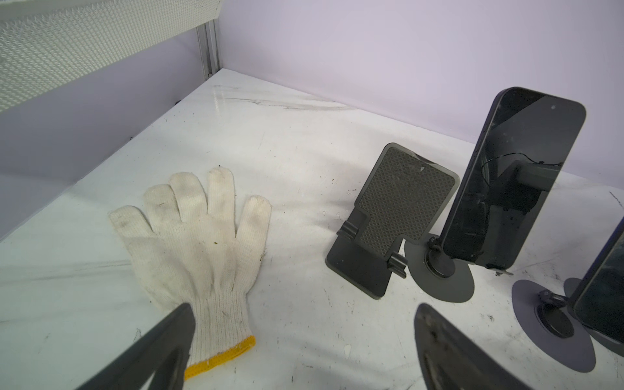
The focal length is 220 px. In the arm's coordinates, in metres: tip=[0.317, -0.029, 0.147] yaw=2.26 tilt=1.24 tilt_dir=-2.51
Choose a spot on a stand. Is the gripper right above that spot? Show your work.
Stand: pixel (557, 333)
Spot straight below the gripper: (284, 364)
Error right in the image ≈ 0.291 m
Error up in the image ≈ 0.030 m
Image right, in the arm's axes = (cos(yaw), sin(yaw)) = (cos(2.26), sin(2.26)) = (-0.636, 0.772)
Image up, in the arm's axes = (-sin(yaw), cos(yaw)) = (-0.772, -0.636)
Move = error right * image right + error up * image up = 0.291 * (-0.636, 0.772) + 0.030 * (-0.772, -0.636) = (-0.208, 0.206) m
Goal = tip + move = (0.317, -0.029) + (-0.208, 0.206) = (0.109, 0.177) m
Distance to move = sqrt((-0.208)^2 + 0.206^2) = 0.293 m
Lined up (within 0.02 m)? 0.293 >= 0.02, so no
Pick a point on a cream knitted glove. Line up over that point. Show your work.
Cream knitted glove: pixel (196, 262)
Spot straight below the gripper: (284, 364)
Error right in the image ≈ -0.094 m
Error up in the image ≈ 0.073 m
Image right, in the arm's axes = (cos(yaw), sin(yaw)) = (cos(2.26), sin(2.26)) = (-0.636, 0.772)
Image up, in the arm's axes = (-sin(yaw), cos(yaw)) = (-0.772, -0.636)
Move = error right * image right + error up * image up = -0.094 * (-0.636, 0.772) + 0.073 * (-0.772, -0.636) = (0.003, -0.119) m
Goal = tip + move = (0.317, -0.029) + (0.003, -0.119) = (0.320, -0.148) m
Distance to move = sqrt(0.003^2 + (-0.119)^2) = 0.119 m
Lined up already (within 0.02 m)? 0.119 >= 0.02, so no
